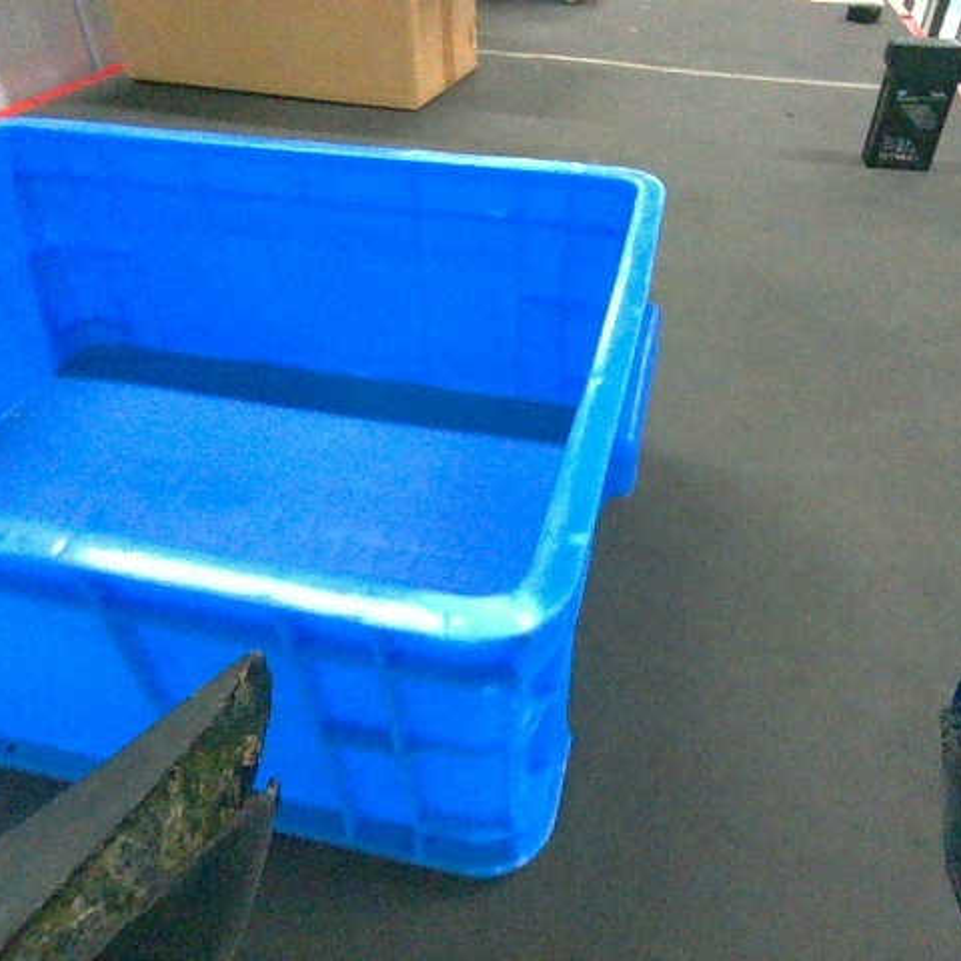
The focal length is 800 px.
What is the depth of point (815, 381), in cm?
61.2
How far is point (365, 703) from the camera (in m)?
0.25
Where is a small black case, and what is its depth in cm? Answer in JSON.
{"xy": [917, 111], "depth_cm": 92.6}
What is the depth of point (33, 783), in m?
0.34
